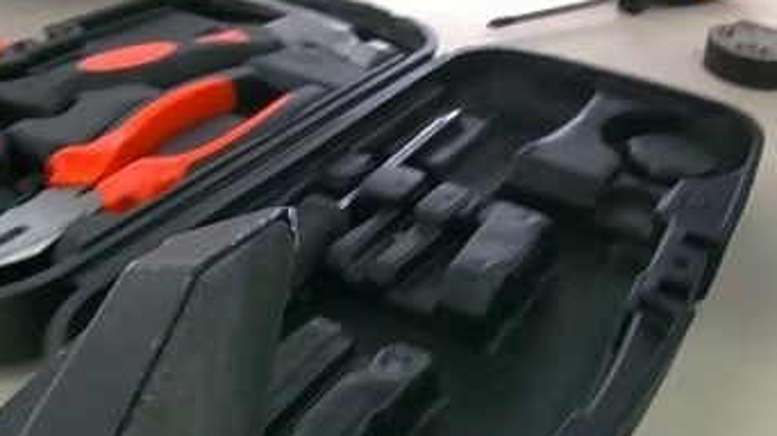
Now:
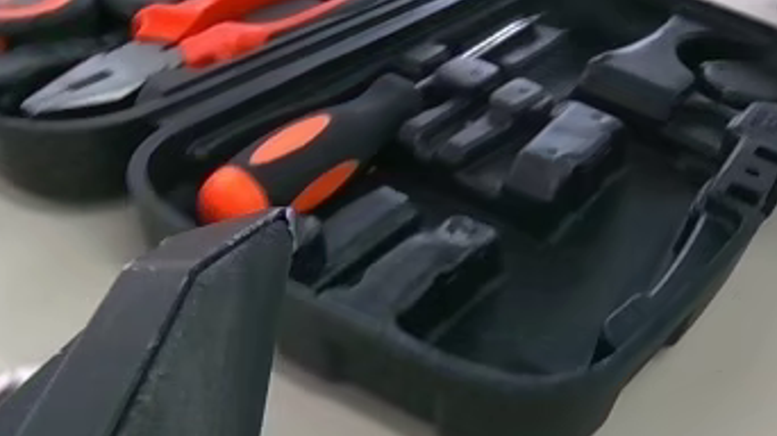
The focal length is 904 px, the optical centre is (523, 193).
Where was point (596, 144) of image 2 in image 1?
[525, 248]
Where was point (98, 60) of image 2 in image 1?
[12, 214]
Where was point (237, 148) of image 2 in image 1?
hidden
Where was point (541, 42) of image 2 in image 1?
[467, 134]
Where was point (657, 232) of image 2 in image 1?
[595, 330]
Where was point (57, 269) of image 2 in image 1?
out of view
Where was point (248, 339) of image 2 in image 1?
on the gripper
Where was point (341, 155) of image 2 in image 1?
hidden
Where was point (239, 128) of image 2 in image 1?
hidden
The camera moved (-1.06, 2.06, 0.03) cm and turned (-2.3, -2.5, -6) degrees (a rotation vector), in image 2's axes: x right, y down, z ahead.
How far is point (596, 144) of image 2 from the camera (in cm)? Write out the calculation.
Same point in image 1: (525, 248)
Lens distortion: small
With the camera's turn undone = (525, 248) rotated by (2.3, 2.5, 6) degrees = (561, 214)
Parallax in y = 214 − 144 = 70 px
Pixels from centre = 214 − 193 = 21 px
Depth = (focal length × move down − pixels from centre × move ahead) ÷ parallax = (904 × 2.06 − 21 × 0.03) ÷ 70 = (1862.24 − 0.63) ÷ 70 = 1861.61 ÷ 70 = 26.6 cm
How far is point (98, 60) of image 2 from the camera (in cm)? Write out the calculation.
Same point in image 1: (12, 214)
Lens distortion: small
With the camera's turn undone = (12, 214) rotated by (2.3, 2.5, 6) degrees = (65, 127)
Parallax in y = 127 − 60 = 67 px
Pixels from centre = 127 − 193 = -66 px
Depth = (focal length × move down − pixels from centre × move ahead) ÷ parallax = (904 × 2.06 − (-66) × 0.03) ÷ 67 = (1862.24 − (-1.98)) ÷ 67 = 1864.22 ÷ 67 = 27.8 cm
